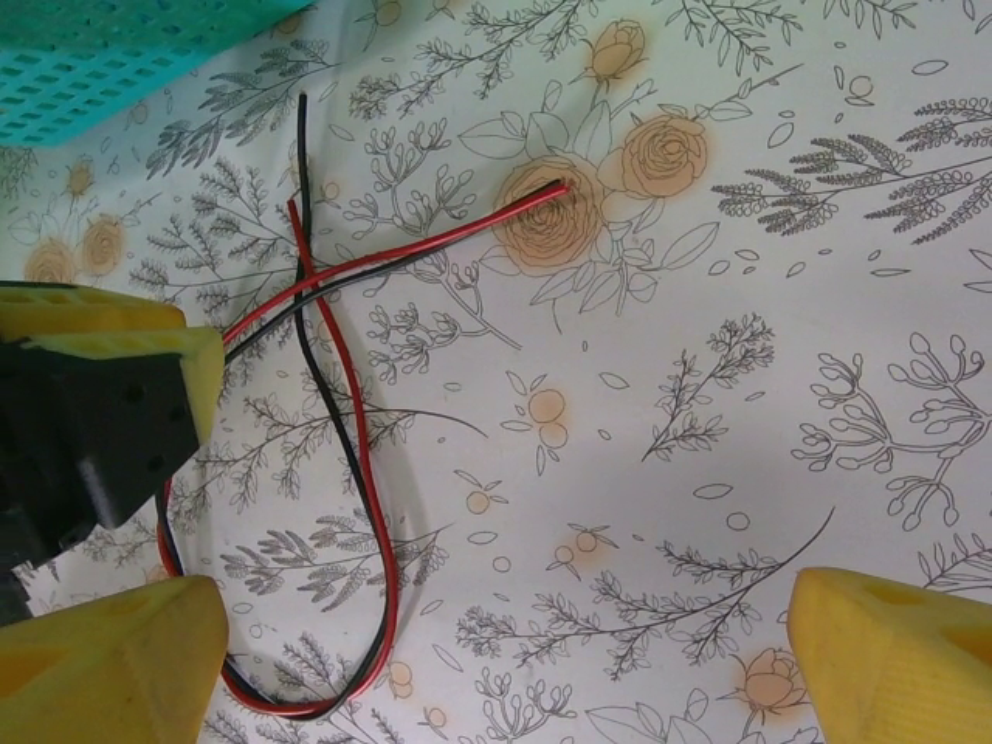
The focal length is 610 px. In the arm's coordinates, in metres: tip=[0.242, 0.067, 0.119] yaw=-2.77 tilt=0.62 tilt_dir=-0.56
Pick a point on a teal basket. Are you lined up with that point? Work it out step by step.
Teal basket: pixel (78, 58)
Spot straight below the gripper: (635, 497)
Error right in the image ≈ -0.191 m
Error up in the image ≈ 0.160 m
Image right, in the arm's axes = (cos(yaw), sin(yaw)) = (cos(-2.77), sin(-2.77)) = (-0.932, -0.363)
Image up, in the arm's axes = (-sin(yaw), cos(yaw)) = (0.363, -0.932)
Move = error right × image right + error up × image up = -0.191 × (-0.932, -0.363) + 0.160 × (0.363, -0.932) = (0.236, -0.080) m
Goal = tip + move = (0.242, 0.067) + (0.236, -0.080) = (0.478, -0.013) m
Length of the move = √(0.236² + (-0.080)²) = 0.249 m
Lined up (within 0.02 m)? 0.249 ≥ 0.02, so no
